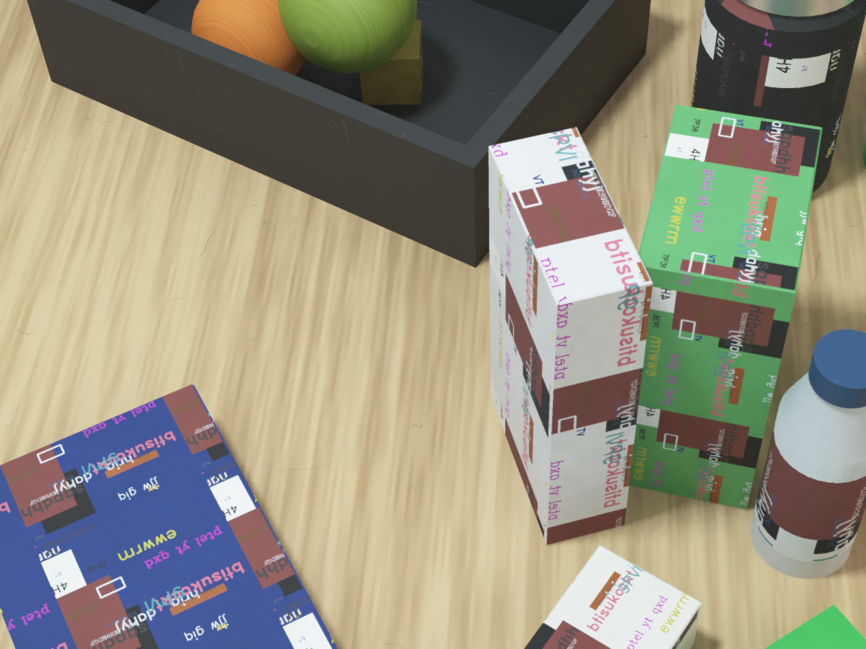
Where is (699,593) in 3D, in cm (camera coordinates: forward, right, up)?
(68.8, 12.0, -12.2)

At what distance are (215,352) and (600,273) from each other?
0.894ft

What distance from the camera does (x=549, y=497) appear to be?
26.59 inches

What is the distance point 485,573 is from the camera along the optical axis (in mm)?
699

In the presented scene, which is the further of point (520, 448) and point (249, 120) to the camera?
point (249, 120)

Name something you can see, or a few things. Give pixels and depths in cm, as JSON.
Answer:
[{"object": "bottle", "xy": [816, 464], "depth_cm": 62.4}]

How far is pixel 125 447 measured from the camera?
70.7 centimetres

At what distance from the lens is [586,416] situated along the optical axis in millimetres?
634

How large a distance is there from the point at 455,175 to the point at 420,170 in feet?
0.07

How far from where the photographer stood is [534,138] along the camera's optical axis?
2.065 ft

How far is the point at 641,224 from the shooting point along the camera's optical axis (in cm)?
83.3

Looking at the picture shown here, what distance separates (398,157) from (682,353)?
0.21 m

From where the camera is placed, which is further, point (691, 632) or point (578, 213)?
point (691, 632)

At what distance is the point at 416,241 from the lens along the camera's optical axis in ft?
2.72

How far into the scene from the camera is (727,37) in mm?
759

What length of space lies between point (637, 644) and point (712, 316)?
139mm

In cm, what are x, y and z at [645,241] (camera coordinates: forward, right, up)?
(61.3, 8.5, 3.3)

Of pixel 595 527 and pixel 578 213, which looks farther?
pixel 595 527
